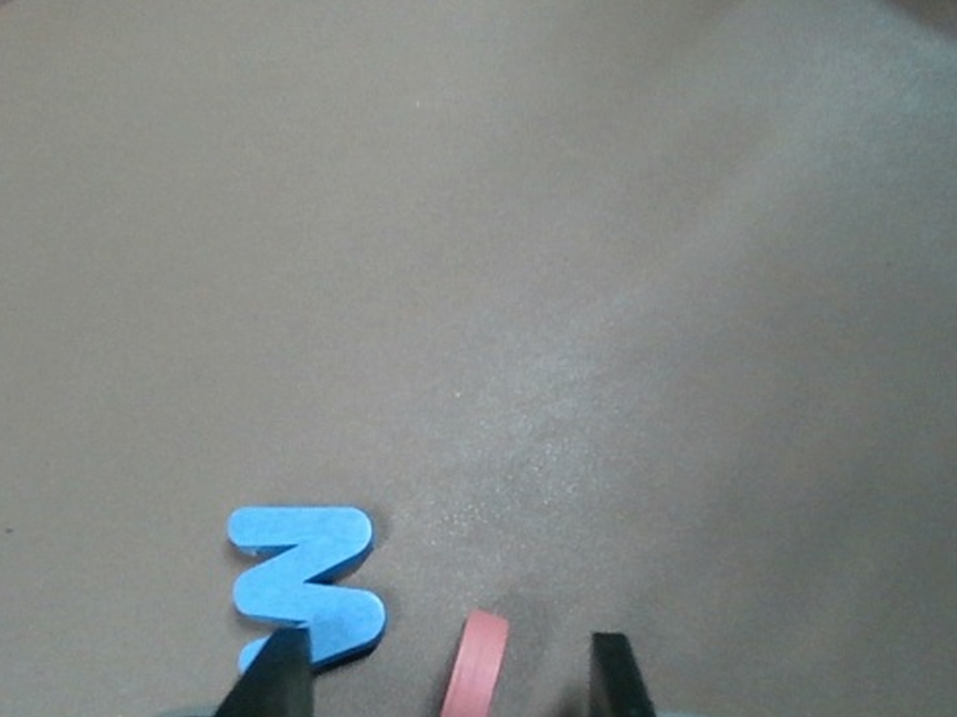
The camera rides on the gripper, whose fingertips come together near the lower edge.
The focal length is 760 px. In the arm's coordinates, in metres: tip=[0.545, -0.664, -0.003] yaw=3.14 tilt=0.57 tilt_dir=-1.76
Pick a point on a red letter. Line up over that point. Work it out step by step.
Red letter: pixel (468, 694)
Spot straight below the gripper: (449, 691)
Gap right in the image ≈ 0.002 m
Gap up in the image ≈ -0.005 m
Image right, in the arm's axes = (cos(yaw), sin(yaw)) = (cos(3.14), sin(3.14)) = (-1.000, 0.002)
Image up, in the arm's axes = (-sin(yaw), cos(yaw)) = (-0.002, -1.000)
Move = gap right · image right + gap up · image up = 0.002 · (-1.000, 0.002) + (-0.005) · (-0.002, -1.000) = (-0.002, 0.005) m
Target = tip + move = (0.545, -0.664) + (-0.002, 0.005) = (0.543, -0.659) m
Distance to move = √((-0.002)² + 0.005²) = 0.005 m
Already lined up (within 0.02 m)? 0.005 < 0.02, so yes
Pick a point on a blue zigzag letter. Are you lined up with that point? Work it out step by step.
Blue zigzag letter: pixel (307, 588)
Spot straight below the gripper: (449, 691)
Gap right in the image ≈ -0.031 m
Gap up in the image ≈ 0.020 m
Image right, in the arm's axes = (cos(yaw), sin(yaw)) = (cos(3.14), sin(3.14)) = (-1.000, 0.002)
Image up, in the arm's axes = (-sin(yaw), cos(yaw)) = (-0.002, -1.000)
Move = gap right · image right + gap up · image up = -0.031 · (-1.000, 0.002) + 0.020 · (-0.002, -1.000) = (0.031, -0.020) m
Target = tip + move = (0.545, -0.664) + (0.031, -0.020) = (0.576, -0.684) m
Distance to move = √(0.031² + (-0.020)²) = 0.037 m
Lined up (within 0.02 m)? 0.037 ≥ 0.02, so no
